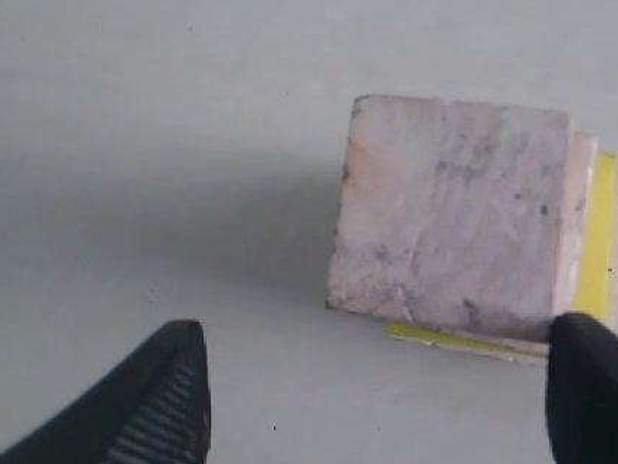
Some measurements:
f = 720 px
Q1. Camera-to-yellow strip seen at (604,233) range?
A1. 0.200 m

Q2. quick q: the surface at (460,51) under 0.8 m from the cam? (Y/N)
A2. Y

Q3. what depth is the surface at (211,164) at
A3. 0.390 m

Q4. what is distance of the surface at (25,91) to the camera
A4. 0.430 m

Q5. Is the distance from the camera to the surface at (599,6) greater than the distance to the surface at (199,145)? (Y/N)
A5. N

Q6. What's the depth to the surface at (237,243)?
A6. 0.381 m

